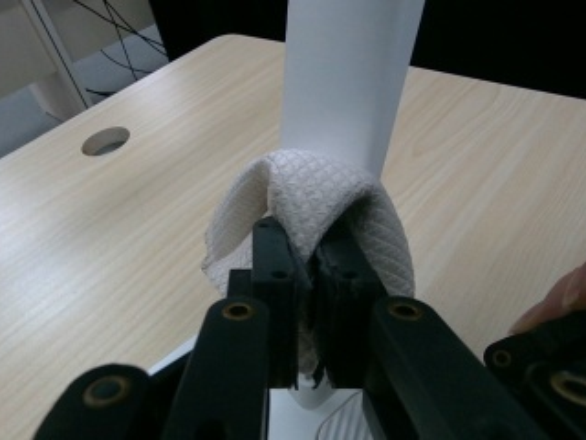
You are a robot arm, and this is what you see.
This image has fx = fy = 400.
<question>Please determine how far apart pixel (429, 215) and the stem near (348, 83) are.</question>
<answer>Around 184mm.</answer>
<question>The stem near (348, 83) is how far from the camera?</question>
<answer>About 101mm.</answer>
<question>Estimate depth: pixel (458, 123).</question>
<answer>It's about 333mm away.</answer>
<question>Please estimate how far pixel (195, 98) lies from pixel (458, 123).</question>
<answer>Looks like 264mm.</answer>
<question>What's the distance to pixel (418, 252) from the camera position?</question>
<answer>Roughly 246mm from the viewpoint.</answer>
